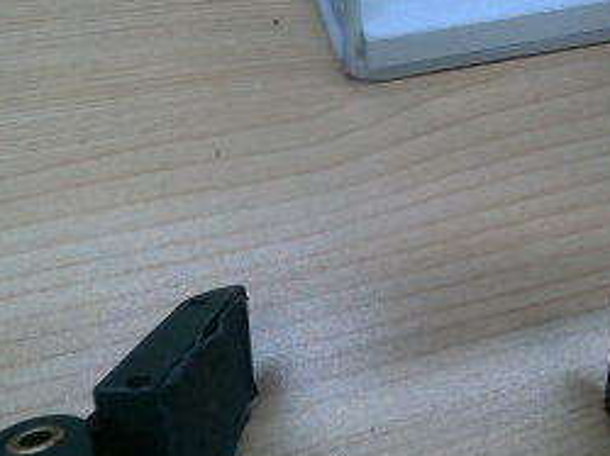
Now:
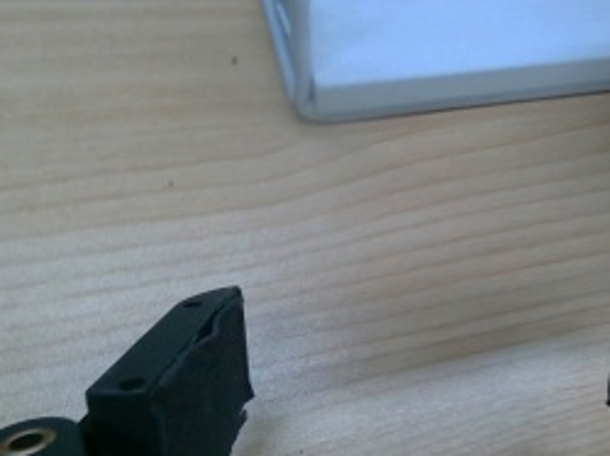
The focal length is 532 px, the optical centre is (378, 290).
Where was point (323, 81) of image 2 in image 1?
[373, 35]
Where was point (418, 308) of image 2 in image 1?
[489, 273]
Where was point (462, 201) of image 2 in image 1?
[530, 156]
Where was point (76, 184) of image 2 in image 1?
[122, 157]
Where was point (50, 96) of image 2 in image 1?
[91, 69]
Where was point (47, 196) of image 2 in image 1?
[94, 171]
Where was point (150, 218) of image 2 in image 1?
[198, 189]
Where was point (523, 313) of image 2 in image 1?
[606, 274]
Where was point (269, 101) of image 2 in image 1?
[315, 61]
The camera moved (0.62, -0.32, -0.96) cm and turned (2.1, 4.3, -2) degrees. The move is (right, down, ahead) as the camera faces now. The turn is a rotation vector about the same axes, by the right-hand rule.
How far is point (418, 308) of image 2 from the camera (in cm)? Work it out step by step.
Match in image 1: (489, 273)
Lens distortion: small
Without the rotation = (489, 273) rotated by (-2.1, -4.3, 2) degrees = (448, 296)
Disparity in x = 448 - 418 = 30 px
Pixels from centre = 448 - 378 = 70 px
Depth = (focal length * move right - pixels from centre * move ahead) / disparity = (532 * 0.62 - 70 * (-0.96)) / 30 = (329.84 - (-67.2)) / 30 = 397.04 / 30 = 13.2 cm
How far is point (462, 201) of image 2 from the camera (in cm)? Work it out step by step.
Match in image 1: (530, 156)
Lens distortion: small
Without the rotation = (530, 156) rotated by (-2.1, -4.3, 2) degrees = (491, 183)
Disparity in x = 491 - 462 = 29 px
Pixels from centre = 491 - 378 = 113 px
Depth = (focal length * move right - pixels from centre * move ahead) / disparity = (532 * 0.62 - 113 * (-0.96)) / 29 = (329.84 - (-108.48)) / 29 = 438.32 / 29 = 15.1 cm
